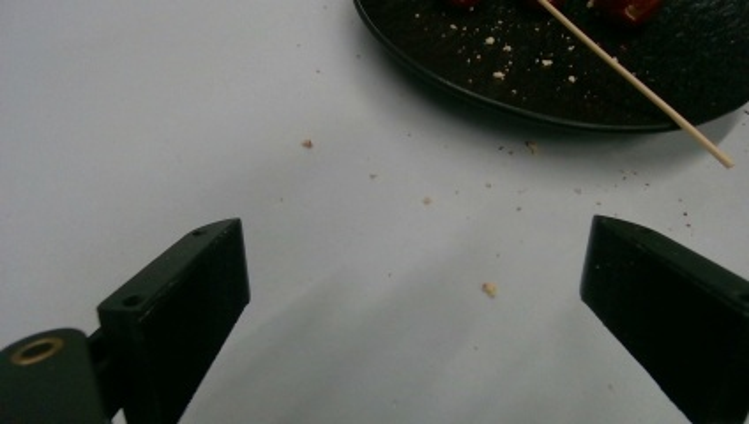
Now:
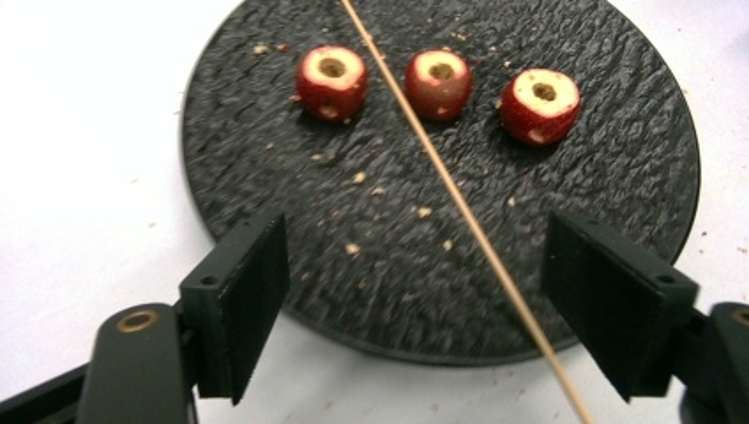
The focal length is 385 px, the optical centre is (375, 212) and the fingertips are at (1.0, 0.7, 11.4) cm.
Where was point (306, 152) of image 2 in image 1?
[445, 22]
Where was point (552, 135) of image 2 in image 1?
[644, 11]
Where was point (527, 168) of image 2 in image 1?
[620, 43]
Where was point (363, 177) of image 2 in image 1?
[492, 41]
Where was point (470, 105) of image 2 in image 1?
[567, 4]
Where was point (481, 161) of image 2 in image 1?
[583, 37]
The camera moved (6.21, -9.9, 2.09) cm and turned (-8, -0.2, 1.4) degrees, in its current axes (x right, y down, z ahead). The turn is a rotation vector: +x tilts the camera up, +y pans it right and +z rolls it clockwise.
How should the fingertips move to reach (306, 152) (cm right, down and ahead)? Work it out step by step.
Match in image 1: (445, 22)
Lens distortion: small
Corrected for the turn = (445, 22) rotated by (8, 0.2, -1.4) degrees = (447, -52)
Disparity in y = -52 - 152 = -204 px
Pixels from centre = -52 - 212 = -264 px
Depth = (focal length * move down - pixels from centre * move ahead) / disparity = (385 * (-9.9) - (-264) * 2.09) / (-204) = (-3811.5 - (-551.76)) / (-204) = -3259.74 / (-204) = 16.0 cm
Right of the camera = (x - centre x) * depth / focal length = (306 - 375) * 16.0 / 385 = -2.9 cm
Down from the camera = (y - centre y) * depth / focal length = (152 - 212) * 16.0 / 385 = -2.5 cm
Offset = (right, down, depth) - fingertips = (-2.9, -2.5, 16.0) - (1.0, 0.7, 11.4) = (-3.9, -3.2, 4.6) cm
Would closing now pinch that exact spot? no
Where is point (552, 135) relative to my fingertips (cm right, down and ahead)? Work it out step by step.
Match in image 1: (644, 11)
Lens distortion: small
Corrected for the turn = (644, 11) rotated by (8, 0.2, -1.4) degrees = (665, -71)
Disparity in y = -71 - 135 = -206 px
Pixels from centre = -71 - 212 = -283 px
Depth = (focal length * move down - pixels from centre * move ahead) / disparity = (385 * (-9.9) - (-283) * 2.09) / (-206) = (-3811.5 - (-591.47)) / (-206) = -3220.03 / (-206) = 15.6 cm
Right of the camera = (x - centre x) * depth / focal length = (552 - 375) * 15.6 / 385 = 7.2 cm
Down from the camera = (y - centre y) * depth / focal length = (135 - 212) * 15.6 / 385 = -3.1 cm
Offset = (right, down, depth) - fingertips = (7.2, -3.1, 15.6) - (1.0, 0.7, 11.4) = (6.2, -3.8, 4.2) cm
Would closing now pinch that exact spot? no
